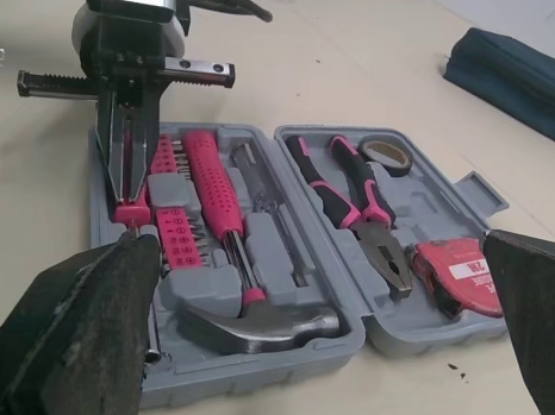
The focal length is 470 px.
Checking point (25, 245) against point (256, 369), the farther from the camera turns out to be point (25, 245).
In the real scene, point (13, 118) and point (549, 314) are separated by 327 millimetres, point to point.
Between point (114, 29) and point (549, 314), the greater distance from the camera belongs to point (114, 29).
